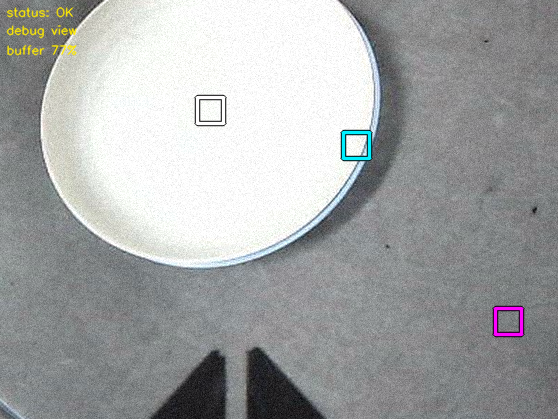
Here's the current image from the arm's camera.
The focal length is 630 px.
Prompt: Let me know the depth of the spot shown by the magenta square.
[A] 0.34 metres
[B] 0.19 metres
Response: A

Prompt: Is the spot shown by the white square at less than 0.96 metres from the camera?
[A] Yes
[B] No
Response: A

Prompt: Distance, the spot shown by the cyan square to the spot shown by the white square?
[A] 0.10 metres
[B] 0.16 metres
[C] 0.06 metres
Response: A

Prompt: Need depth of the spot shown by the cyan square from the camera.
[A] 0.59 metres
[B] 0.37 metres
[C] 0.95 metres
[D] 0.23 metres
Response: B

